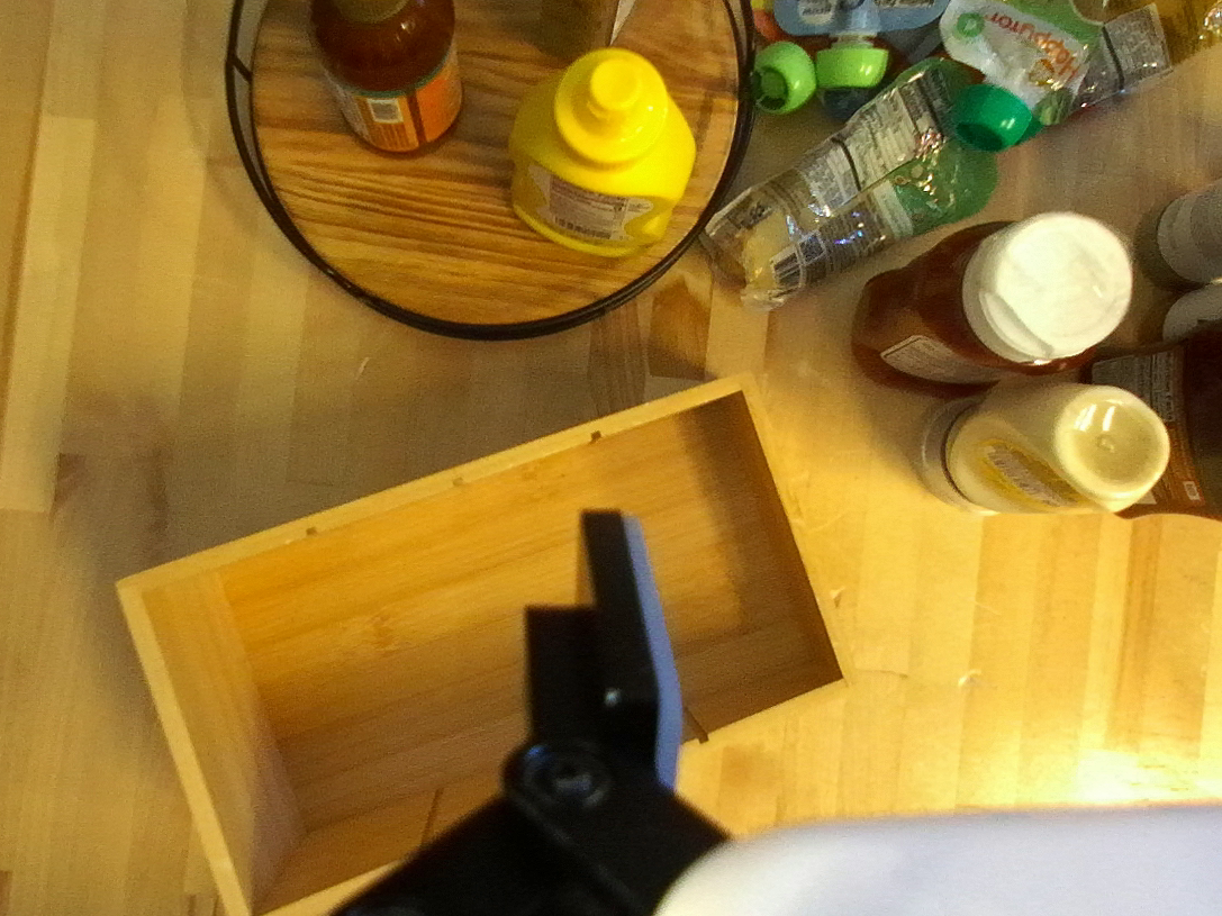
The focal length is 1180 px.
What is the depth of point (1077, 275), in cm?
42.1
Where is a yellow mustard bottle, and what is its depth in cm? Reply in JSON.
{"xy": [605, 160], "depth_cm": 41.5}
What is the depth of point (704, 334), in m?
0.572
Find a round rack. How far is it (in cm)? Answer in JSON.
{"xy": [325, 250], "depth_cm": 55.5}
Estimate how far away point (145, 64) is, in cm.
58.1
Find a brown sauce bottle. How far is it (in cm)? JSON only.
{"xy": [390, 56], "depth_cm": 44.0}
